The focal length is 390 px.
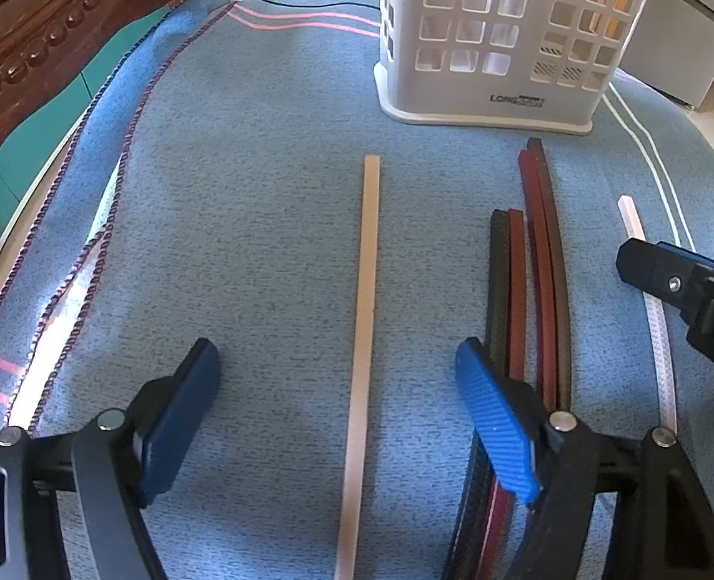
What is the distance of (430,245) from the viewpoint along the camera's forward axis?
0.146 m

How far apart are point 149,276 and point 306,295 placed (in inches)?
2.33

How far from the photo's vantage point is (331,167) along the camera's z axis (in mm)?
162

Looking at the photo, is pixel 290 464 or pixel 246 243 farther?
pixel 246 243

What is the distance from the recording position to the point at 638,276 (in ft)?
0.408

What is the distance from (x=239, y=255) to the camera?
0.449 ft

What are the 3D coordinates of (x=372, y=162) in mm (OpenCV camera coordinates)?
(7, -55, 161)

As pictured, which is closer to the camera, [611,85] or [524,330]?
[524,330]

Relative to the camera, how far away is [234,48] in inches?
7.48

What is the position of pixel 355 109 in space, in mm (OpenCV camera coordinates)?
(0, -93, 183)

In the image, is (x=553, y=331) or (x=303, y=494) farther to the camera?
(x=553, y=331)

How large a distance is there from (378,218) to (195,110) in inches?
4.26

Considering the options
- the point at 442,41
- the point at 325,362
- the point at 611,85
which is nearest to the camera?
the point at 325,362

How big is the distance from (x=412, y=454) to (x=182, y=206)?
0.126 m

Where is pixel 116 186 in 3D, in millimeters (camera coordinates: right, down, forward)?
(-102, -42, 135)

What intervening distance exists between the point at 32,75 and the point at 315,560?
19.3 cm

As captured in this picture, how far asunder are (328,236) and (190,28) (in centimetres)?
16.6

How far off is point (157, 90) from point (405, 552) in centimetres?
22.1

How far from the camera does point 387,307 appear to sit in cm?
13.3

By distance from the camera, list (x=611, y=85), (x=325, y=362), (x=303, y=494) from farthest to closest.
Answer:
(x=611, y=85) → (x=325, y=362) → (x=303, y=494)

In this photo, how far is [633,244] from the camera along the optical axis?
0.127m

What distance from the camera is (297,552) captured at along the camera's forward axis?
0.304ft

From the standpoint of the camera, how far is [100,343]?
0.113 metres
